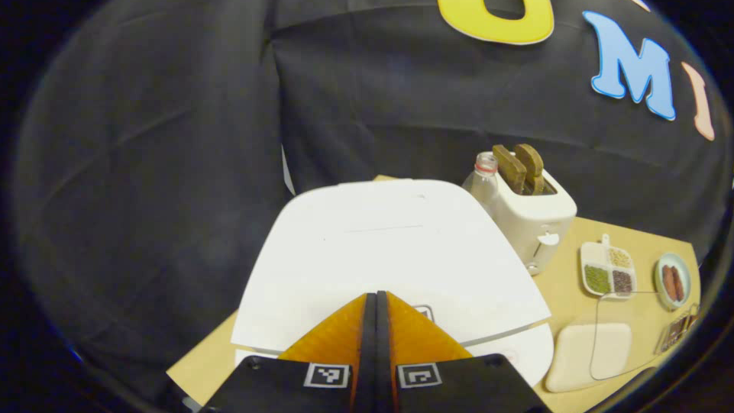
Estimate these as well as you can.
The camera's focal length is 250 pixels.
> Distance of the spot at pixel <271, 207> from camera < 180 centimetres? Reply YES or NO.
YES
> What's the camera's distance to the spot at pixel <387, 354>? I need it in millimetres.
Close to 84 millimetres.
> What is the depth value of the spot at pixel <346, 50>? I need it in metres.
About 0.556 metres from the camera.
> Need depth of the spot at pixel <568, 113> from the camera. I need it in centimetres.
Depth: 40.6 centimetres.
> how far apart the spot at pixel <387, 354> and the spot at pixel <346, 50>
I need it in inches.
About 29.4 inches, straight-line.
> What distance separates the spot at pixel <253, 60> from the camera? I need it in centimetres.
That's 57.3 centimetres.
